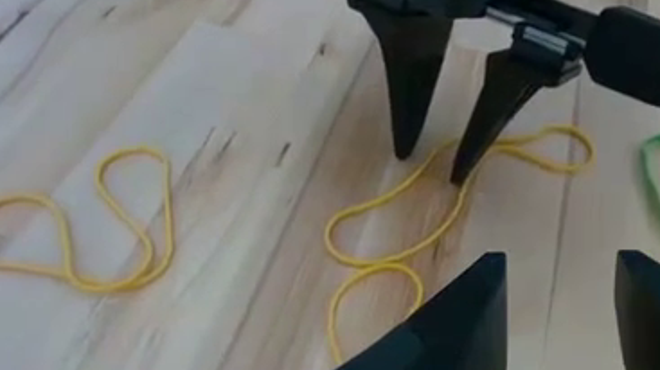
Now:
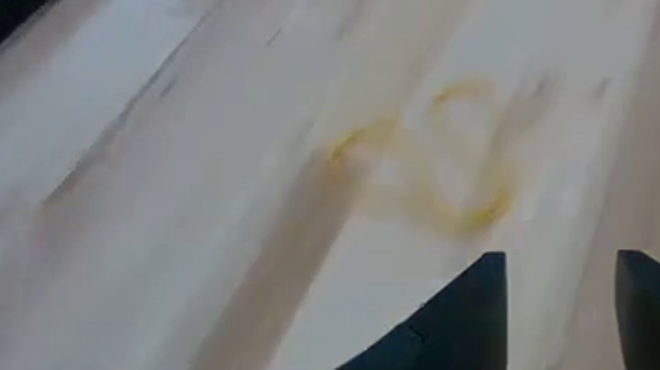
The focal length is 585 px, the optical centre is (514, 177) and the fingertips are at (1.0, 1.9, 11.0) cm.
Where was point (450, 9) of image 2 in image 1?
[138, 75]
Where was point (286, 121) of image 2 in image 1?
out of view
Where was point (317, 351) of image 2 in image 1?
out of view
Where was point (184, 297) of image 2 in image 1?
out of view
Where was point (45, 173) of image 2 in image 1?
out of view
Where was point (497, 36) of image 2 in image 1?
[184, 102]
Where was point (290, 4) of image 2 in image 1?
out of view
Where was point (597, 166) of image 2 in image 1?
[268, 226]
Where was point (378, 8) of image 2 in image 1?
[55, 70]
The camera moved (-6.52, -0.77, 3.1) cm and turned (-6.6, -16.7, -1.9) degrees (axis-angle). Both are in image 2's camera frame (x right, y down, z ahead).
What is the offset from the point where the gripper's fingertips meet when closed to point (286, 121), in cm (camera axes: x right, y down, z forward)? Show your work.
Same point in image 1: out of view, so can't triangulate
Depth ≈ 26.6 cm
Right of the camera = (x − centre x) × depth / focal length = (286 − 514) × 26.6 / 585 = -10.4 cm
Down from the camera = (y − centre y) × depth / focal length = (121 − 177) × 26.6 / 585 = -2.5 cm
Offset = (right, down, depth) − fingertips = (-10.4, -2.5, 26.6) − (1.0, 1.9, 11.0) = (-11.4, -4.4, 15.6) cm
Between the fingers? no
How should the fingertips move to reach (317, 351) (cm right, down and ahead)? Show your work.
Same point in image 1: out of view, so can't triangulate
Depth ≈ 21.0 cm
Right of the camera = (x − centre x) × depth / focal length = (317 − 514) × 21.0 / 585 = -7.1 cm
Down from the camera = (y − centre y) × depth / focal length = (351 − 177) × 21.0 / 585 = 6.2 cm
Offset = (right, down, depth) − fingertips = (-7.1, 6.2, 21.0) − (1.0, 1.9, 11.0) = (-8.1, 4.3, 10.0) cm
Between the fingers? no
